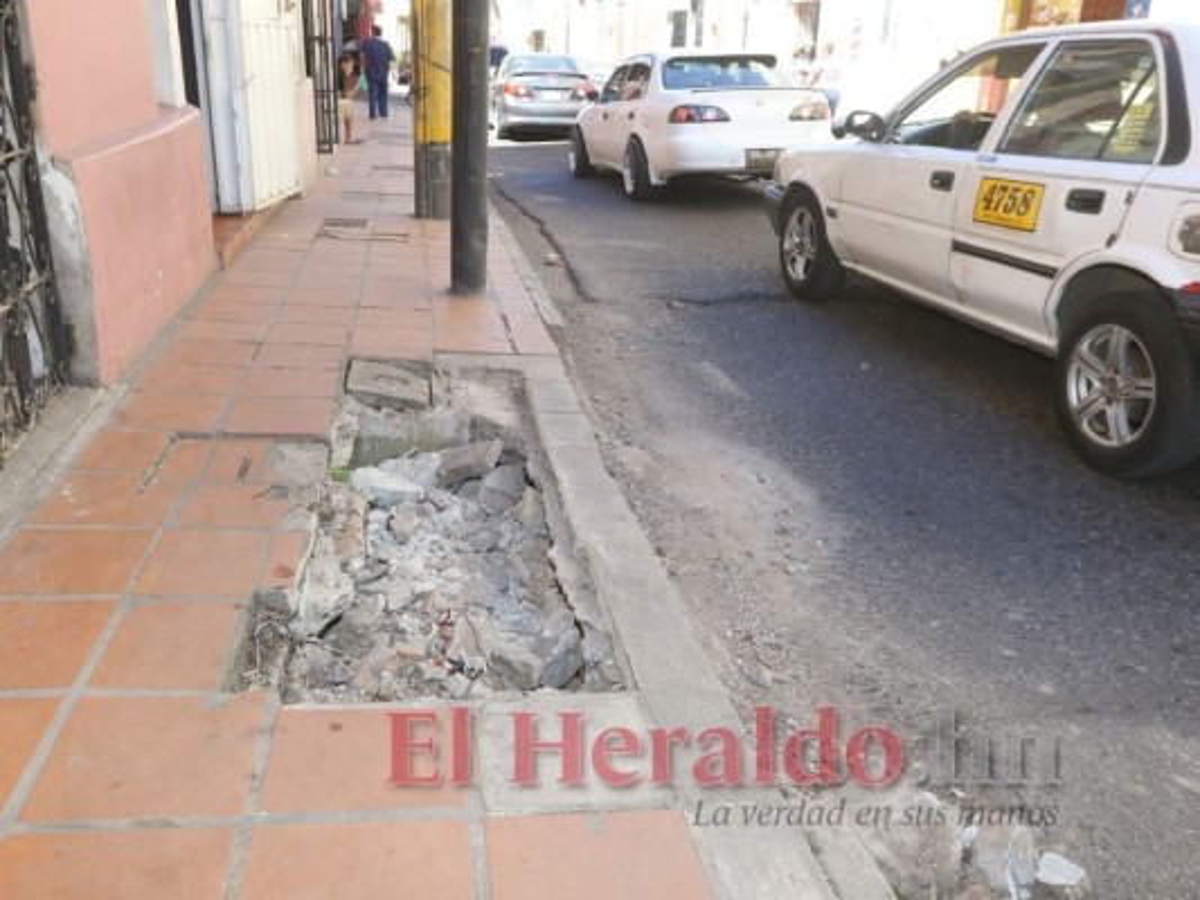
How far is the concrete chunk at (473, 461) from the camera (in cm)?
441.8
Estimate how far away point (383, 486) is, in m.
4.16
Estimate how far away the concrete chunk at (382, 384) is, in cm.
500.8
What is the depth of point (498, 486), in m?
4.34
